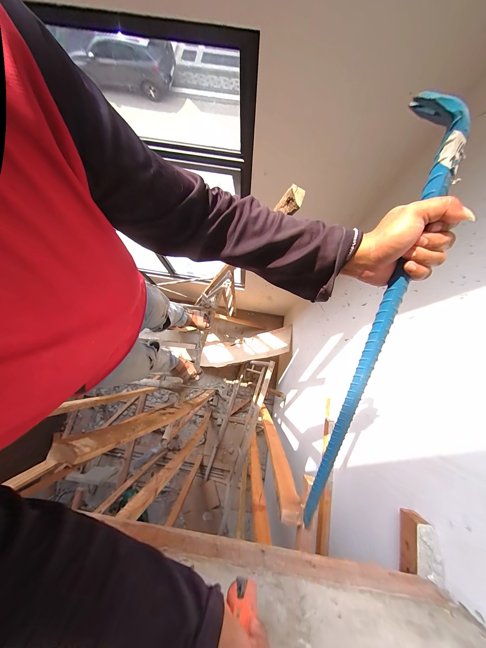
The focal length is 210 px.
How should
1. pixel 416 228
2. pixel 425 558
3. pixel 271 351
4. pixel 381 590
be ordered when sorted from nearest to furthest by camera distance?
pixel 416 228, pixel 381 590, pixel 425 558, pixel 271 351

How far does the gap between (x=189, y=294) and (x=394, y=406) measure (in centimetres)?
225.6

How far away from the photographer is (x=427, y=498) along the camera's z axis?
0.538 metres

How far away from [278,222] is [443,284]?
60.2cm

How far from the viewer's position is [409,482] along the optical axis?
585mm

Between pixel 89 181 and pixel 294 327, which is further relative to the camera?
pixel 294 327

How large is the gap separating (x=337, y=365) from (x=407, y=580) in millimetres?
1236

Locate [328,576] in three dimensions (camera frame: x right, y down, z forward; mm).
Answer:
(178, 527, 442)

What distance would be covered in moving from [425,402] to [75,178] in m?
1.038

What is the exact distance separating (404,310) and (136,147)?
0.826m

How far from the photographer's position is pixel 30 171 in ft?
0.501

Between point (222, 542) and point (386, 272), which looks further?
point (222, 542)

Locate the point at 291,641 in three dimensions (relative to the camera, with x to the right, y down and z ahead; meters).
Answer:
(0.074, 0.488, 0.325)

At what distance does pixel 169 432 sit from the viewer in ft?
4.138

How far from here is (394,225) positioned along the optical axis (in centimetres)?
23.5

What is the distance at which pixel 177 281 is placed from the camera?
2.372 m

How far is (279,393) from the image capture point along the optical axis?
2.224m

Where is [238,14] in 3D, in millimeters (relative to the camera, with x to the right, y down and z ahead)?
(-10, -749, 512)

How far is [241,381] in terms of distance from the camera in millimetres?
2886

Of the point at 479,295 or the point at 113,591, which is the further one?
the point at 479,295

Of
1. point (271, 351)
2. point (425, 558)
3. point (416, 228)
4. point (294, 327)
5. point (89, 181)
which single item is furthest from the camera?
point (271, 351)

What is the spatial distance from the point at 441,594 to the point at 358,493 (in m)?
0.485

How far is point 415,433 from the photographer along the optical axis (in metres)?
0.764
